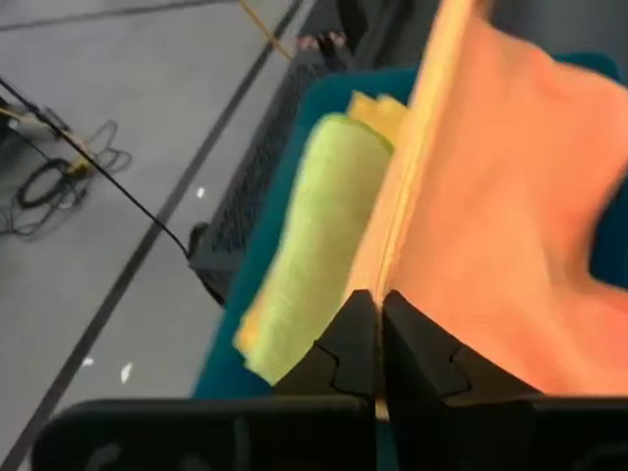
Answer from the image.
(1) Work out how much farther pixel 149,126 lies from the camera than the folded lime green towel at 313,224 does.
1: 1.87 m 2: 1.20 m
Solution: 1
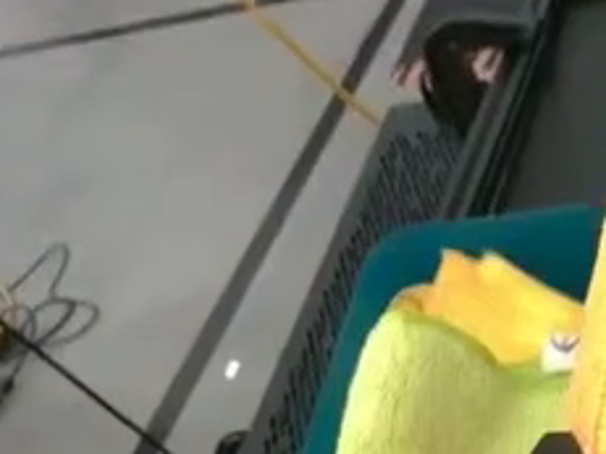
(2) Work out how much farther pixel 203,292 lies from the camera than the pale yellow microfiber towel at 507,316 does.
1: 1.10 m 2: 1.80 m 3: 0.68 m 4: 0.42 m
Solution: 2
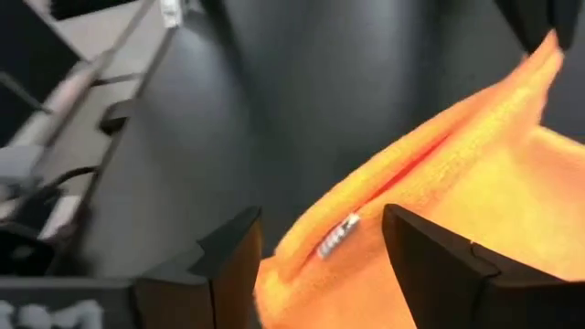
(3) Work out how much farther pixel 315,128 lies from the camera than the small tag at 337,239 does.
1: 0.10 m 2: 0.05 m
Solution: 1
